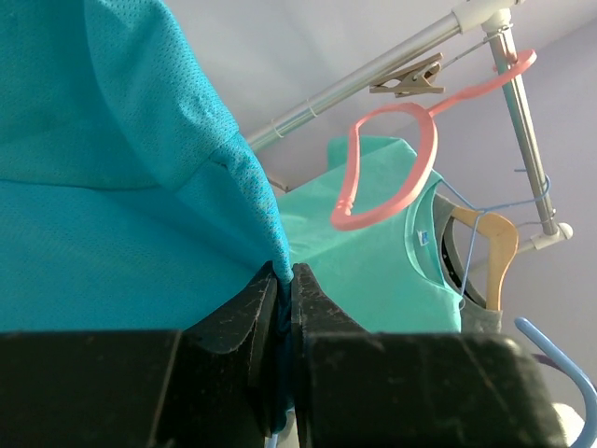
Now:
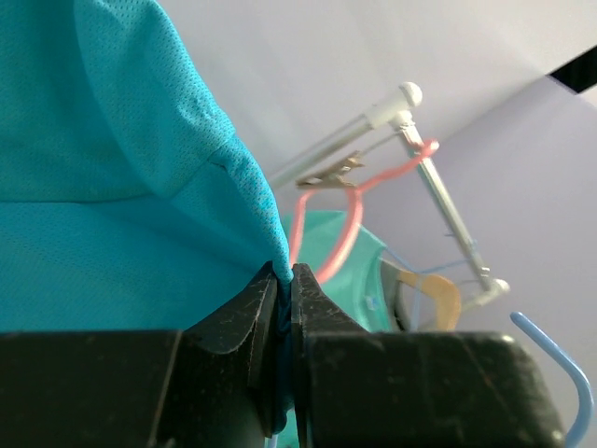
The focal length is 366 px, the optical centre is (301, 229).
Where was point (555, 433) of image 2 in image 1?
on the gripper
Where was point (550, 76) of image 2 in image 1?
out of view
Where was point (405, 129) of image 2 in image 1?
[502, 33]
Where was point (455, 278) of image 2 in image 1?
[514, 219]
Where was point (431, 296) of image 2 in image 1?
[487, 236]
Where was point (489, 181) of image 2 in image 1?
[568, 112]
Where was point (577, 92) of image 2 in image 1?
out of view
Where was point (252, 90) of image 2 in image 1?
out of view
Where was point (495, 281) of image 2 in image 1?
[559, 225]
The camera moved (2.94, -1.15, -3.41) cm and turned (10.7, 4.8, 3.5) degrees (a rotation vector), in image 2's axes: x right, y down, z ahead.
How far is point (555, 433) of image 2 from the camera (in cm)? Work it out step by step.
Match in image 1: it moves with the camera, so can't triangulate
Depth by eye ≈ 2.9 cm
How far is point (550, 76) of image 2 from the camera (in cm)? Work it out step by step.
Match in image 1: out of view, so can't triangulate
Depth by eye ≈ 89.4 cm
